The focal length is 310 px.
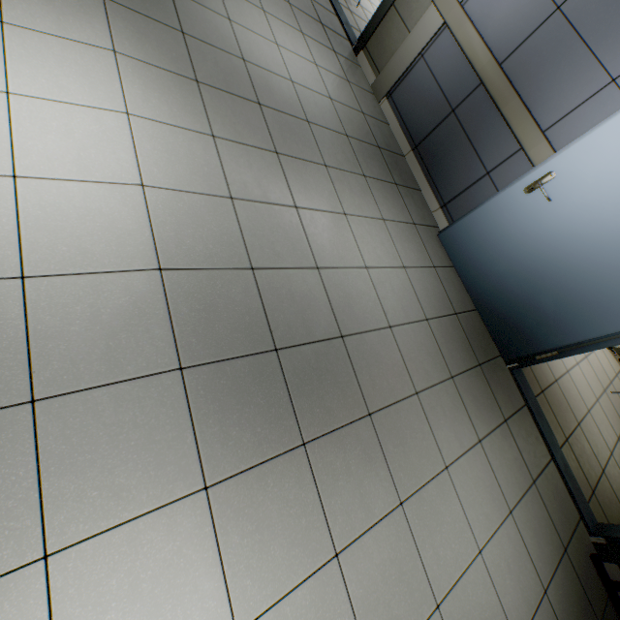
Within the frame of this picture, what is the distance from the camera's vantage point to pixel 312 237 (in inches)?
87.4

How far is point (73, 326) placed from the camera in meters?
1.26

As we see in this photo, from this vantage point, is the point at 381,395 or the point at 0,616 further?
the point at 381,395

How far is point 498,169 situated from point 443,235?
0.76 m

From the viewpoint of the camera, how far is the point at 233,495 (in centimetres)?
130

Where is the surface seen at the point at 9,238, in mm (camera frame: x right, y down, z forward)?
(-1236, -292, 1273)

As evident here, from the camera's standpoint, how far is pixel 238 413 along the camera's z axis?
1446mm

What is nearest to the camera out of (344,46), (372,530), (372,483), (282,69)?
(372,530)

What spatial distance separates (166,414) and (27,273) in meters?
0.80

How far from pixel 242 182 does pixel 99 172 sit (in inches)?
31.6

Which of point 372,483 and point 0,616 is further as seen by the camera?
point 372,483

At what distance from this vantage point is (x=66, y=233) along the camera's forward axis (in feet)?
4.52

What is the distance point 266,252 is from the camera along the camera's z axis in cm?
193

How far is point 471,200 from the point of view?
3207mm

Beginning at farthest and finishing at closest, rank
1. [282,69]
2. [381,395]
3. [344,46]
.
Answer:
[344,46], [282,69], [381,395]

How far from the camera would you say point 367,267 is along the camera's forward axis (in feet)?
8.02

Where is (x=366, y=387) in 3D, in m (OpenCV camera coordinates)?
(0.36, 0.48, 1.95)

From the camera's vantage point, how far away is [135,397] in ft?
4.14

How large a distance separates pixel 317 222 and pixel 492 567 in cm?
254

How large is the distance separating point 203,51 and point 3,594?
3.18 metres

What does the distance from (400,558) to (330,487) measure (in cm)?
55

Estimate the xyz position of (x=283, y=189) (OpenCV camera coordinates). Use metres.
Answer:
(-0.19, -0.88, 2.25)
